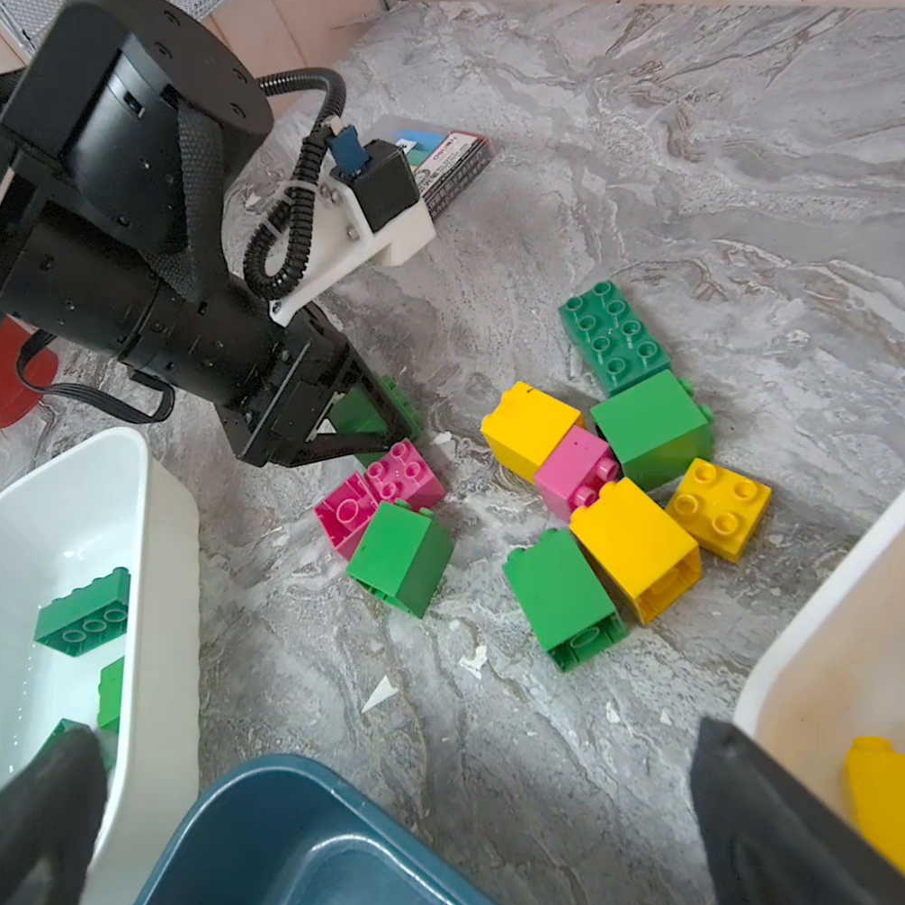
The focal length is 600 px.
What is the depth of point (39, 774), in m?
0.080
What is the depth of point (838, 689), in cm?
19.7
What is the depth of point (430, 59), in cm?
60.7
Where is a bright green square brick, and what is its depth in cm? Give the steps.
Location: (658, 428)
Edges: (615, 454), (698, 405)
Apparent size = √((698 − 615)² + (454 − 405)²) = 96 px
Real size ≈ 4.0 cm
Distance = focal length × real size ÷ apparent size = 600 × 4.0 ÷ 96 = 25.0 cm
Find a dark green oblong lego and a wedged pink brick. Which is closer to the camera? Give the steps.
Dark green oblong lego: at (609, 334), depth ≈ 31.3 cm
Wedged pink brick: at (579, 469), depth ≈ 26.6 cm
Comparison: 26.6 < 31.3
Closer: wedged pink brick
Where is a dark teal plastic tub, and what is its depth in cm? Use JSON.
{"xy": [291, 878], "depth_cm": 25.4}
